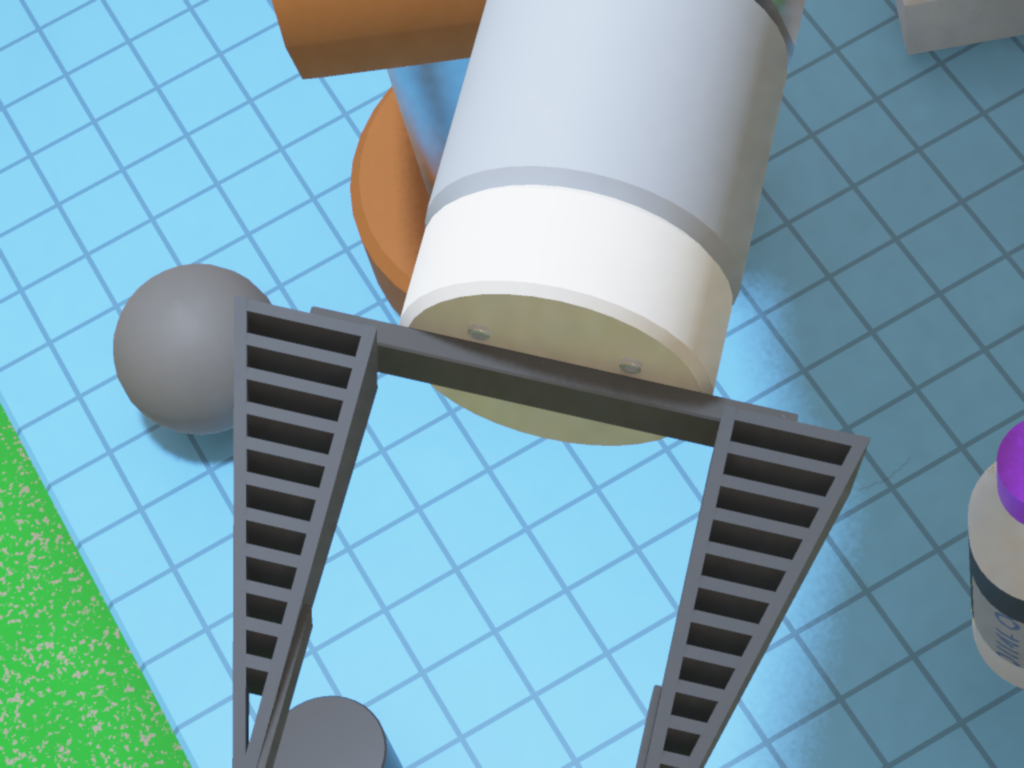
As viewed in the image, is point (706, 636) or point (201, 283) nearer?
point (706, 636)

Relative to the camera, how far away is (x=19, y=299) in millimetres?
948

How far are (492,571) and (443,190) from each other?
0.282m

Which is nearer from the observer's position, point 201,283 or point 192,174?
point 201,283

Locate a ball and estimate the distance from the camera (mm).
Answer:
(182, 347), 861 mm

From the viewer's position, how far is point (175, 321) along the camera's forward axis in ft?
2.830

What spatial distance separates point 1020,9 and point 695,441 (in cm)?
37.7

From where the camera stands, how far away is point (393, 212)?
0.897 meters

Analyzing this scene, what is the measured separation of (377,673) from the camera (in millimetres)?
849

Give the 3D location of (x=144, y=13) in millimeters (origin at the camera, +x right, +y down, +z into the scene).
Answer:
(-138, -139, 1006)

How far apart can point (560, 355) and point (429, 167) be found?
28.4cm

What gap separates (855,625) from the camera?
32.71 inches

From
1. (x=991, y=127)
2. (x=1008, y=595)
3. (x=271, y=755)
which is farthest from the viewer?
(x=991, y=127)

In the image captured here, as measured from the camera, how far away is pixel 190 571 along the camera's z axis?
2.886ft

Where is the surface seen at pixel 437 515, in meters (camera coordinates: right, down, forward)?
(-0.024, 0.043, 0.875)

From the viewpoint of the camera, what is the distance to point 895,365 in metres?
0.876

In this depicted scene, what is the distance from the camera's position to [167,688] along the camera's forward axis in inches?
33.82

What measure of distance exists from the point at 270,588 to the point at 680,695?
8.9cm
